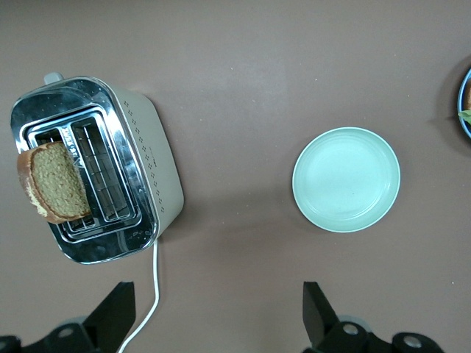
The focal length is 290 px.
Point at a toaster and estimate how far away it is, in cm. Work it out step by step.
Position in the image: (108, 126)
Edge pixels: (65, 79), (137, 250)
Size in the image = √((137 - 65)² + (250 - 79)²) = 186 px
Actual size ≈ 24.3 cm
Depth = focal length × actual size / size in the image = 290 × 24.3 / 186 = 37.9 cm
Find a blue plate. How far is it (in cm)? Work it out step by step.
Position in the image: (347, 172)
Edge pixels: (293, 179), (399, 179)
Size in the image = 399 - 293 = 106 px
Actual size ≈ 19.8 cm
Depth = focal length × actual size / size in the image = 290 × 19.8 / 106 = 54.2 cm
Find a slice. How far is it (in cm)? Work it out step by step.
Position in the image: (49, 178)
Edge pixels: (37, 147), (66, 221)
Size in the image = √((66 - 37)² + (221 - 147)²) = 79 px
Actual size ≈ 9.9 cm
Depth = focal length × actual size / size in the image = 290 × 9.9 / 79 = 36.3 cm
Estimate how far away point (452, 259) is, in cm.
56.9
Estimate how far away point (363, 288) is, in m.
0.585
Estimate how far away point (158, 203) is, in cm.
41.0
